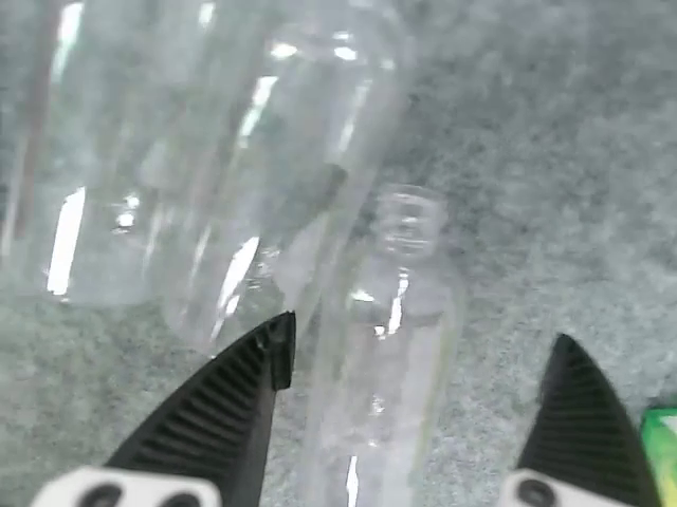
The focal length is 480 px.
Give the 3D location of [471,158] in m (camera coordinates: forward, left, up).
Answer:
(0.148, -0.038, 0.030)

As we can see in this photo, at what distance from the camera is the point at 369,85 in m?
0.140

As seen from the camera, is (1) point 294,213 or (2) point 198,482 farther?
(1) point 294,213

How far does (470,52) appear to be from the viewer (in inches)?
5.40

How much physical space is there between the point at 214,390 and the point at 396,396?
96mm

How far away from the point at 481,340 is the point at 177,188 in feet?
0.384

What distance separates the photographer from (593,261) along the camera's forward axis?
0.162 m

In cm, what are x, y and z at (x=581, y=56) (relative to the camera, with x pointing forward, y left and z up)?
(13.8, -6.7, 5.7)

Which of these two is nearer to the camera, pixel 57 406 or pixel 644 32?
pixel 644 32

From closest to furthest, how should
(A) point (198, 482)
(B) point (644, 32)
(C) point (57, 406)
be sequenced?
(A) point (198, 482)
(B) point (644, 32)
(C) point (57, 406)

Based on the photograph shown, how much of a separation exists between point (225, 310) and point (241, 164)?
2.04 inches

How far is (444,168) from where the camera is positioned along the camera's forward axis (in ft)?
0.490

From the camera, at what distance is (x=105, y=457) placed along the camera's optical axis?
7.50 inches

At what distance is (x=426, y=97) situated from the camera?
5.57 inches

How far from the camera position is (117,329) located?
0.551 feet

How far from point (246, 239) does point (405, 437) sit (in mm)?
101

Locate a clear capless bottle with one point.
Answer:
(386,338)

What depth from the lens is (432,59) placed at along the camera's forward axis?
0.452 feet
